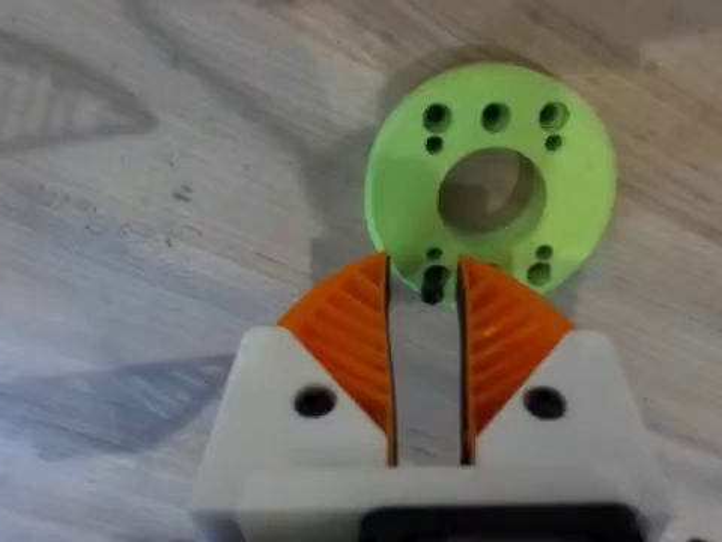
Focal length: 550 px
**Question:** Does the point at x=75, y=435 fall at a range of less than 0.2 metres from the camera?
**Answer:** no

**Question:** Estimate how far from the lens the point at x=421, y=459 is. [meters]
**Answer:** 0.263

**Question:** Depth estimate for the point at x=250, y=157, please. [meters]
**Answer:** 0.209

**Question:** Which of the point at x=154, y=342 or the point at x=525, y=163 is the shorter distance from the camera?
**Answer:** point at x=525, y=163

**Question:** what is distance of the point at x=84, y=187 to the camera
[meters]
**Answer:** 0.218

**Question:** Guess how far the point at x=343, y=264 is from the lens. [meters]
**Answer:** 0.224

**Question:** Now find how far the point at x=84, y=187 is from the point at x=250, y=157. [meters]
**Answer:** 0.064

